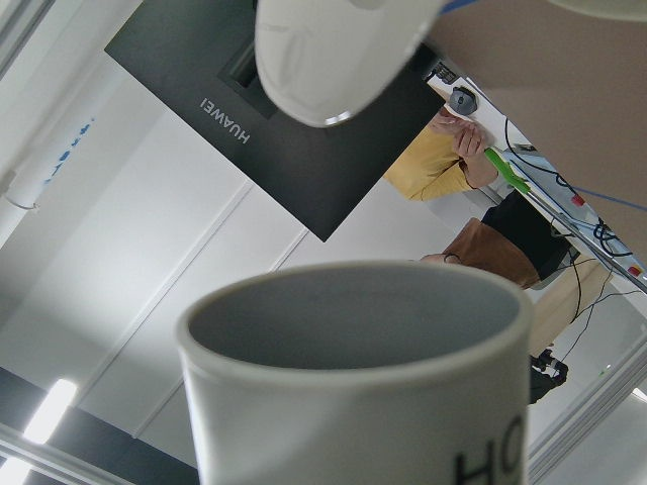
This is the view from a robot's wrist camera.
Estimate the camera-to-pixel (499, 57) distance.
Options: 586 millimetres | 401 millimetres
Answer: 586 millimetres
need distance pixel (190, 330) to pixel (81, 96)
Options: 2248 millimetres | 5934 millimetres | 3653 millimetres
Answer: 2248 millimetres
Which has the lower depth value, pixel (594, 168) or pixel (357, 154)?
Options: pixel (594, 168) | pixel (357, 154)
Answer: pixel (594, 168)
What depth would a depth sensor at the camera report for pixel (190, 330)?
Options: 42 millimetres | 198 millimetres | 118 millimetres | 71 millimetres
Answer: 118 millimetres
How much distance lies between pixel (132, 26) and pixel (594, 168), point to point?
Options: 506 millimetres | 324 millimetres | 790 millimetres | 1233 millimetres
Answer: 790 millimetres
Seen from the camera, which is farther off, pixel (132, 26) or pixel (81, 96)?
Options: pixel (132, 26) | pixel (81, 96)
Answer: pixel (81, 96)
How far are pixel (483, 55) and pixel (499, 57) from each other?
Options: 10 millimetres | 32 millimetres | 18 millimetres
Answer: 32 millimetres
